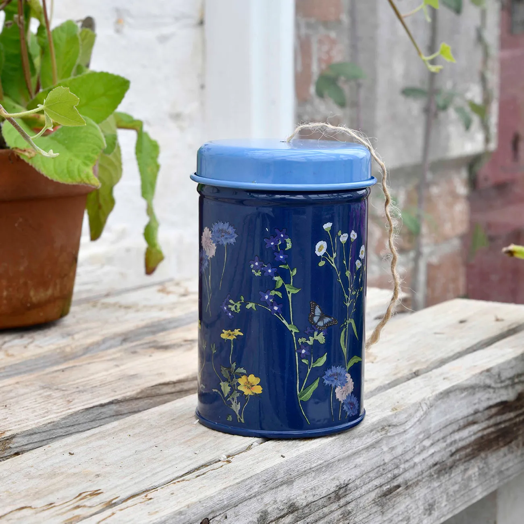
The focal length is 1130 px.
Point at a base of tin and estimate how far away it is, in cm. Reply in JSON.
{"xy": [279, 433], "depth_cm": 46.0}
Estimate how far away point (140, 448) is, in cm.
45.8
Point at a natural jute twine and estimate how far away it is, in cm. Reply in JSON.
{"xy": [387, 213], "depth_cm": 46.8}
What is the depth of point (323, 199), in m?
0.446
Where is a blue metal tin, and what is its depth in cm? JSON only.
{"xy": [281, 287], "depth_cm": 45.1}
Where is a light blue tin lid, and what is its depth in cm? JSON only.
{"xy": [283, 164], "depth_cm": 44.0}
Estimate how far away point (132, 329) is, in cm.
61.4
